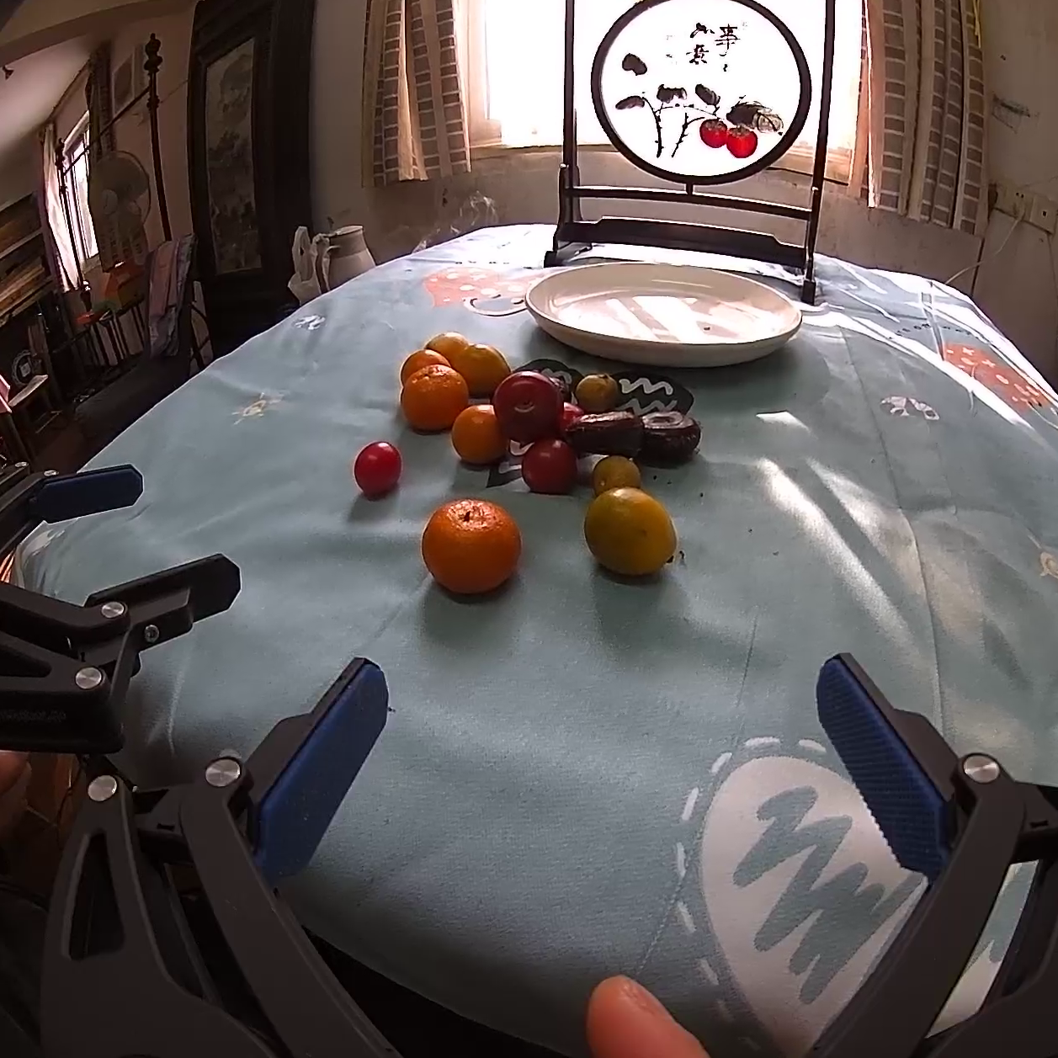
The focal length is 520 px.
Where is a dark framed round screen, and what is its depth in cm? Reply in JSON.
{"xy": [700, 103], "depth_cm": 50.9}
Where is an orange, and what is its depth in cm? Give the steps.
Pixel: (470, 547)
Opposite edges: (421, 547), (522, 547)
Size in pixels = 522 - 421 = 101 px
Actual size ~ 4.5 cm
Distance from the camera = focal length * actual size / size in pixels = 520 * 4.5 / 101 = 23.2 cm
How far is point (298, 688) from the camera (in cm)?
17.3
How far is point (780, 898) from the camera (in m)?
0.116
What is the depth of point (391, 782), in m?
0.148
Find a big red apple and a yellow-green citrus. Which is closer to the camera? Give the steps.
Big red apple: at (528, 404), depth ~ 26.7 cm
Yellow-green citrus: at (630, 530), depth ~ 21.9 cm
Compare the depths: 21.9 < 26.7
Closer to the camera: yellow-green citrus
